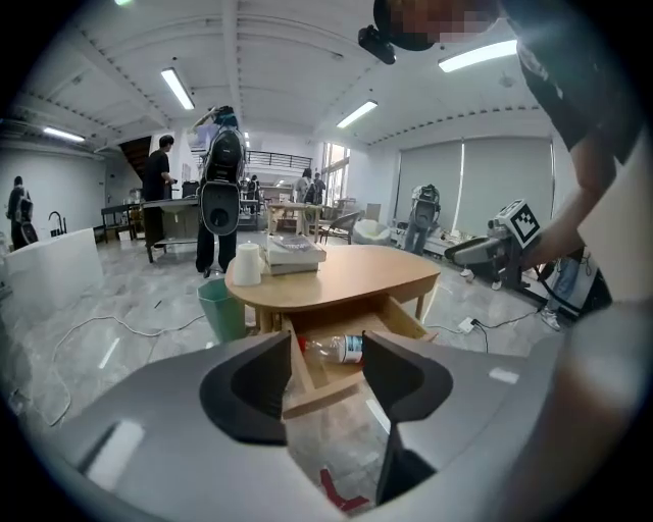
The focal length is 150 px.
the spot at x=199, y=345 z-depth (meters) = 0.60
the spot at x=357, y=127 range from camera (meters) = 3.24
the spot at x=393, y=226 depth estimate (meters) = 4.05
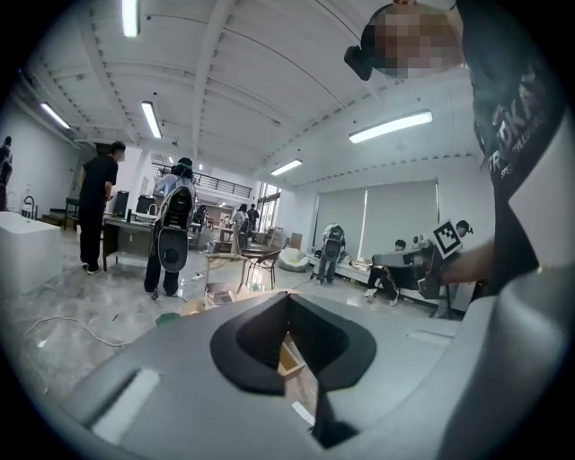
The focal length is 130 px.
the spot at x=390, y=197 z-depth (meters) = 2.81
the spot at x=346, y=226 range from camera (meters) = 3.74
the spot at x=325, y=186 depth estimate (meters) = 4.33
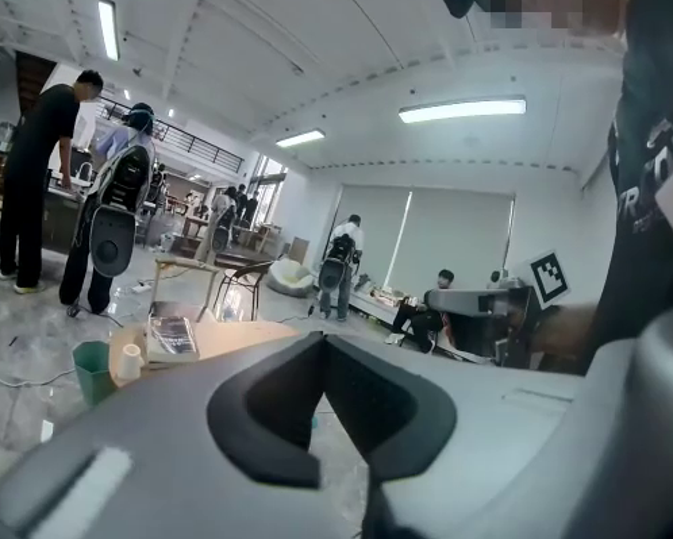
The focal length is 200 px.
the spot at x=423, y=289 z-depth (meters) = 3.36
the spot at x=497, y=126 range from camera (meters) = 1.68
the spot at x=456, y=304 depth estimate (meters) = 0.24
